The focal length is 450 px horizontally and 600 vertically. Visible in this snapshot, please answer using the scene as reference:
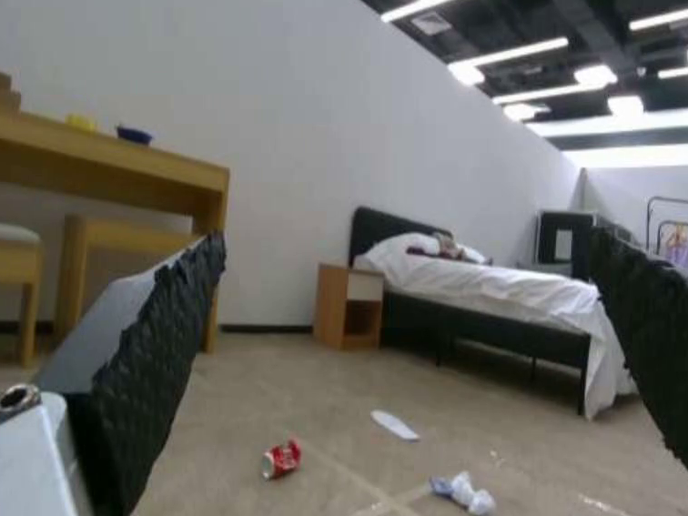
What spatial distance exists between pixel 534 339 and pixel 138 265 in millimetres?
2255

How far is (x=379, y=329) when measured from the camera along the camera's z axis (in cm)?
323.0

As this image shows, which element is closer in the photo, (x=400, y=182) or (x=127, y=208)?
(x=127, y=208)

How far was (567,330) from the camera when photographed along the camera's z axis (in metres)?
2.319

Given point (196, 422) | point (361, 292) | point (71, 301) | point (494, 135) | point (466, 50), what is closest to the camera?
point (196, 422)

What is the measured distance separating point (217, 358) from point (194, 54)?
139.8 centimetres

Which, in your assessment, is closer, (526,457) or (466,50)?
(526,457)

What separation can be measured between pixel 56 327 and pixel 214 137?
3.834 ft

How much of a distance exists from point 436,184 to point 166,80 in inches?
99.62

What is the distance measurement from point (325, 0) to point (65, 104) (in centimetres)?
184.3

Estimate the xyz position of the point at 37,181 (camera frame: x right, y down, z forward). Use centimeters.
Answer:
(-147.3, -27.9, 223.0)

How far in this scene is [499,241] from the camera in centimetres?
500.7

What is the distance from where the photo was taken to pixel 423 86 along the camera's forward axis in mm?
4089

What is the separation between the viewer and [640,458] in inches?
68.47

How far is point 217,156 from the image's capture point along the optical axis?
2865 millimetres

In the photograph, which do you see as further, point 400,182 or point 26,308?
point 400,182

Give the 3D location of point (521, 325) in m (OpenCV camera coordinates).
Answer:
(1.029, 0.290, 2.522)

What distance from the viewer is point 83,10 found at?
2.371 m

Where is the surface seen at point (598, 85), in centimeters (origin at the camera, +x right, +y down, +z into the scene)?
(432.6, -220.9, 723.3)

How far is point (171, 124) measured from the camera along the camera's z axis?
8.783 ft

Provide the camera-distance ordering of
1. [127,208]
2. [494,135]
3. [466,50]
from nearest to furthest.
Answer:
[127,208]
[494,135]
[466,50]

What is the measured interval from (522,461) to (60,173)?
2.287 m

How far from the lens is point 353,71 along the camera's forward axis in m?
3.543
